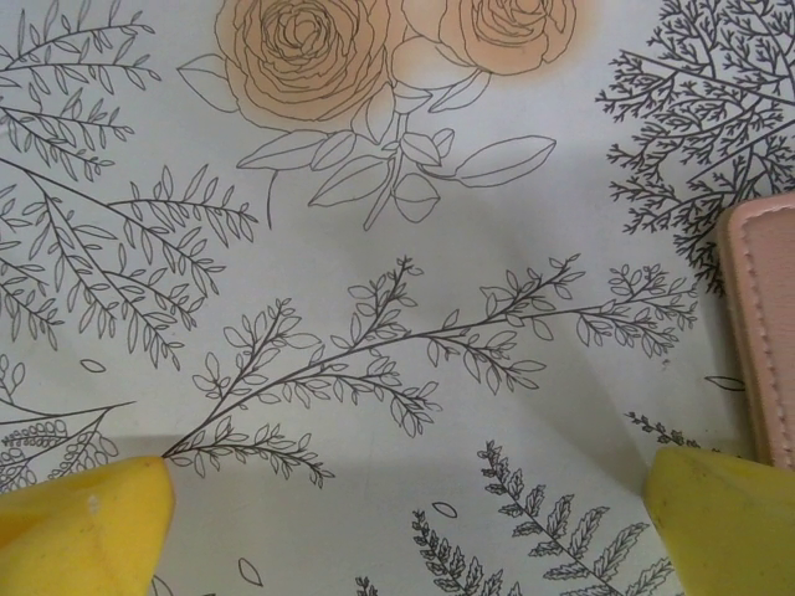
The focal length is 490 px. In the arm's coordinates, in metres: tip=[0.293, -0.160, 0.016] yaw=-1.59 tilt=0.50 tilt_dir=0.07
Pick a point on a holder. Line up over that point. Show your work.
Holder: pixel (763, 322)
Going straight down, the gripper lands at: (411, 470)
Gap right in the image ≈ 0.063 m
Gap up in the image ≈ 0.028 m
Image right, in the arm's axes = (cos(yaw), sin(yaw)) = (cos(-1.59), sin(-1.59)) = (-0.019, -1.000)
Image up, in the arm's axes = (-sin(yaw), cos(yaw)) = (1.000, -0.019)
Move = gap right × image right + gap up × image up = 0.063 × (-0.019, -1.000) + 0.028 × (1.000, -0.019) = (0.027, -0.064) m
Goal = tip + move = (0.293, -0.160) + (0.027, -0.064) = (0.320, -0.224) m
Length of the move = √(0.027² + (-0.064)²) = 0.069 m
Lined up before moving (within 0.02 m)? 0.069 ≥ 0.02, so no
